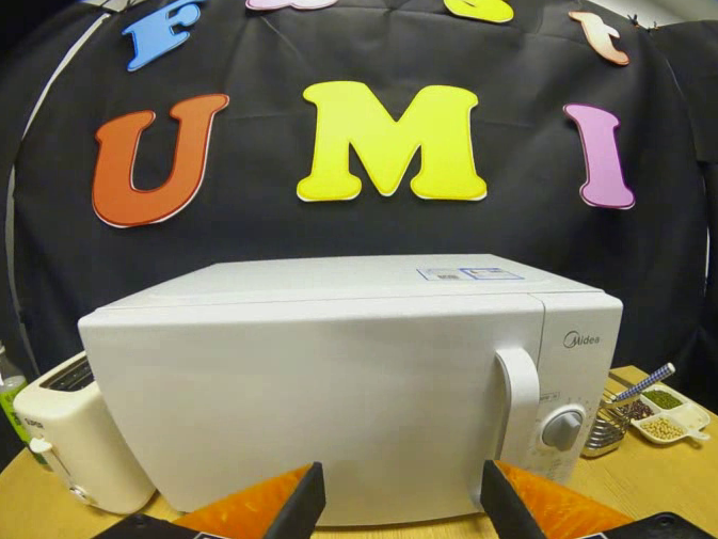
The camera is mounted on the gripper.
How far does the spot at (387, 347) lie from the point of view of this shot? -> Depth: 18.8 cm.
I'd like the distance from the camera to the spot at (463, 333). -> The camera is 18.9 cm from the spot at (463, 333).
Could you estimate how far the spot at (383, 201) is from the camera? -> The spot at (383, 201) sits about 59.9 cm away.
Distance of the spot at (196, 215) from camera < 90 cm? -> yes
